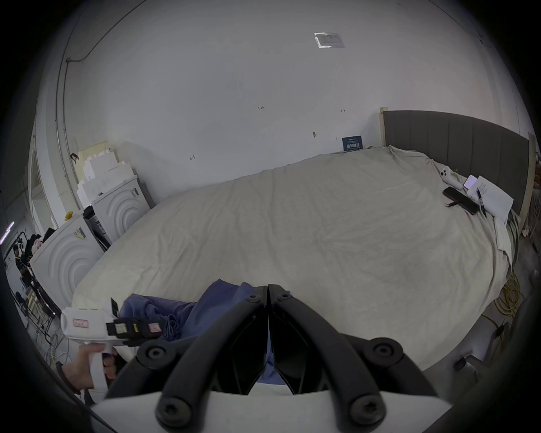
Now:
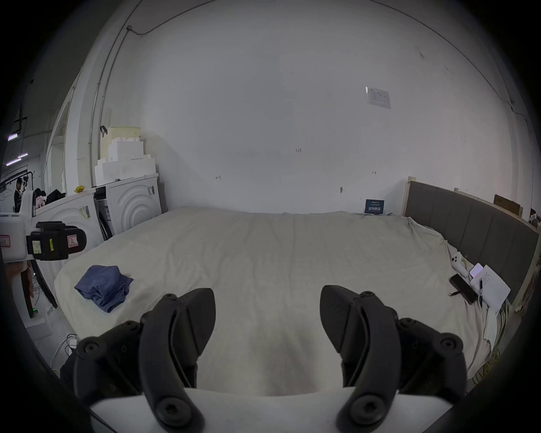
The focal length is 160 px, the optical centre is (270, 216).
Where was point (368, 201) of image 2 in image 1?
[344, 140]
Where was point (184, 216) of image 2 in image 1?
[170, 203]
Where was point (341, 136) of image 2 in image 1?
[300, 84]
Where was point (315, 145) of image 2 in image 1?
[276, 99]
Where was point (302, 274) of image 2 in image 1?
[283, 212]
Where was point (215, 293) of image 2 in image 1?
[204, 251]
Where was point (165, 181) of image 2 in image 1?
[145, 179]
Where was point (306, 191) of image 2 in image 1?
[280, 144]
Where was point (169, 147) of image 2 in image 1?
[139, 147]
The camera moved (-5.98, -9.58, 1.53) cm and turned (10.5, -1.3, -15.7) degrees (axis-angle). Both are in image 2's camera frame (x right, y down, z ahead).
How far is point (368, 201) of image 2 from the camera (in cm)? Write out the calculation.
Match in image 1: (344, 140)
Lens distortion: too large to triangulate
Depth ≈ 113.0 cm
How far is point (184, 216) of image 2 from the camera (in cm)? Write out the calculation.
Match in image 1: (170, 203)
Lens distortion: too large to triangulate
Depth ≈ 105.8 cm
